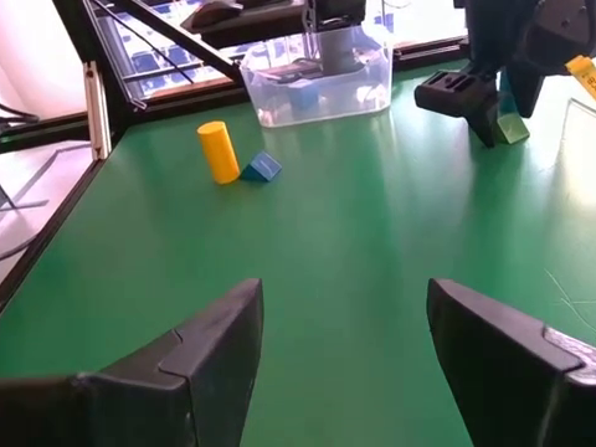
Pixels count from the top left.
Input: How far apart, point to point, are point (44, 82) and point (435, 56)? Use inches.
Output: approximately 140.1 in
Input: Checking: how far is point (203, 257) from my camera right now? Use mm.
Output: approximately 358 mm
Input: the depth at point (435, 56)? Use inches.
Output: approximately 25.8 in
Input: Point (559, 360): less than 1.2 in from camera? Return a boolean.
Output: false
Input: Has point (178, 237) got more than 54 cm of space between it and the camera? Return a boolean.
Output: false
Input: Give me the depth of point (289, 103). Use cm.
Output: approximately 54.2 cm
